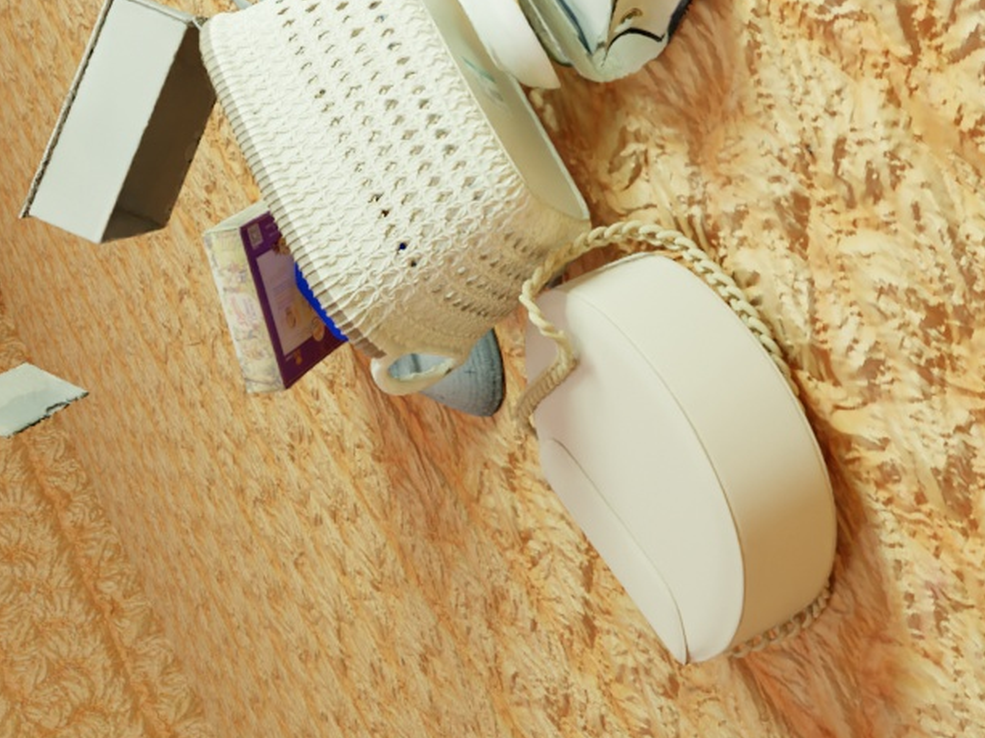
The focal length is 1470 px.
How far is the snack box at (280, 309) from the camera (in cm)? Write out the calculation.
Endpoints: (213, 226), (299, 378)
Physical size: about 15.2 cm
Size in the image = sqrt((299 - 213)^2 + (378 - 226)^2) = 175 px
Distance from the camera = focal length * physical size / size in the image = 1470 * 15.2 / 175 = 127.7 cm
